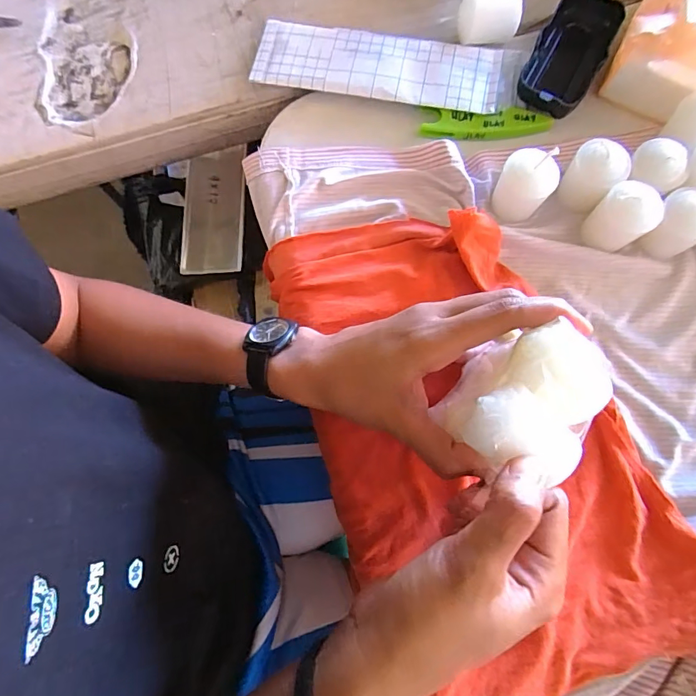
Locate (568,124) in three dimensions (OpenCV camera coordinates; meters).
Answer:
(0.196, -0.199, 0.387)

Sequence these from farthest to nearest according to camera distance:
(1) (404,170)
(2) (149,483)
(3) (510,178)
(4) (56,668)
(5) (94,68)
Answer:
(5) (94,68) → (1) (404,170) → (3) (510,178) → (2) (149,483) → (4) (56,668)

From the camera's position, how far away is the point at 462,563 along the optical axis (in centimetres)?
17.6

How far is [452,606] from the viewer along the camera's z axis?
0.574 ft

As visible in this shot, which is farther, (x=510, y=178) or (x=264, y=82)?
(x=264, y=82)

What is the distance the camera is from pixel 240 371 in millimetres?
285

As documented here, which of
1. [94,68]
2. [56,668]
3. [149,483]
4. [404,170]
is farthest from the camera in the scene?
[94,68]

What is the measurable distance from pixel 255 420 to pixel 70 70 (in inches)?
14.15

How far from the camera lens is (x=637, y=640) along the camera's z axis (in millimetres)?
253

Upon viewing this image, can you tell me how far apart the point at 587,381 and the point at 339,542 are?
1.259 feet

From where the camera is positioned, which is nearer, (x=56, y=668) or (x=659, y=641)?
(x=56, y=668)

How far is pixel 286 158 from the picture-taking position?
0.352 m

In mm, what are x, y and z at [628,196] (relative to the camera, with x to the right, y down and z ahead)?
(187, -101, 290)

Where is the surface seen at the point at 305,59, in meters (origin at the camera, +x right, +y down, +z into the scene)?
(-0.035, -0.240, 0.362)

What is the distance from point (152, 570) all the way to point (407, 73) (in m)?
0.408

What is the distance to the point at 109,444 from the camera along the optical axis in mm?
241

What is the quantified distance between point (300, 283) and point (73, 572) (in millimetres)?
216

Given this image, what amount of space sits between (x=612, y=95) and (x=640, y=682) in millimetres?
422

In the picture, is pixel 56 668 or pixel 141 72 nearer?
pixel 56 668

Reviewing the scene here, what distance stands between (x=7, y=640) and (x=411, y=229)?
315mm

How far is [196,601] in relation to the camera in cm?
31.0

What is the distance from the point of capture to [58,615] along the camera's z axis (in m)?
0.191

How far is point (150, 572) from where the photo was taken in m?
0.269
